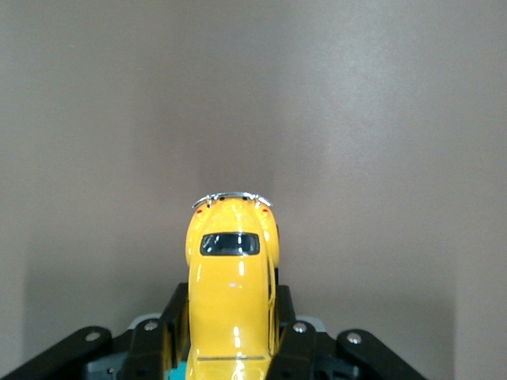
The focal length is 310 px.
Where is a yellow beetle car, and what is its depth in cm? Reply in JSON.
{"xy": [233, 251], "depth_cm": 12.9}
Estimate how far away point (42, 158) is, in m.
0.228
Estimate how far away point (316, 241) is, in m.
0.209
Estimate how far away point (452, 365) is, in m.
0.200
